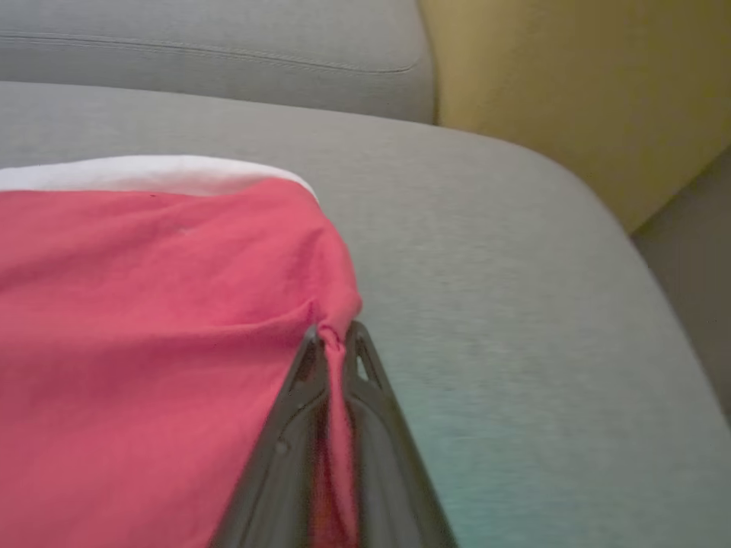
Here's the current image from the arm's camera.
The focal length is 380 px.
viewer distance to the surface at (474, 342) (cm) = 18.3
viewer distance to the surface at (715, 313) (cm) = 46.6
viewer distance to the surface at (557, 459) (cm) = 15.7
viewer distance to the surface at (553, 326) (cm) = 20.4
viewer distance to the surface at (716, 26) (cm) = 32.6
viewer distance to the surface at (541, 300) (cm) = 21.3
